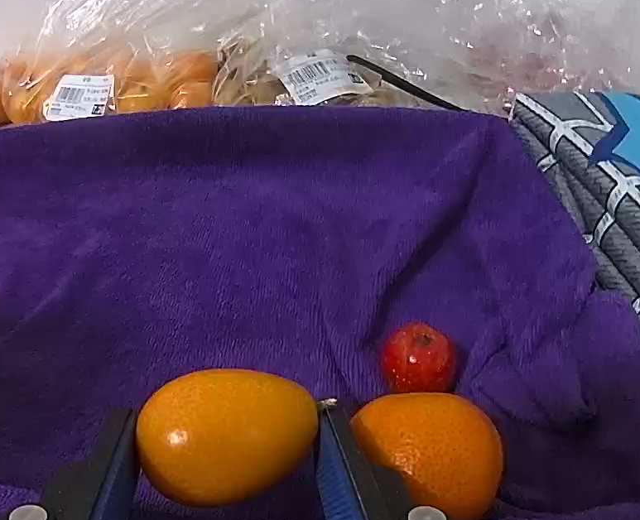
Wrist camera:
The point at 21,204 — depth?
It's about 9.5 in away.
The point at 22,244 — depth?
It's about 8.6 in away.
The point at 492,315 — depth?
It's about 7.2 in away.
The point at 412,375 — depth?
It's about 6.0 in away.
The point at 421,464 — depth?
It's about 4.2 in away.
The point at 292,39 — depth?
It's about 12.0 in away.
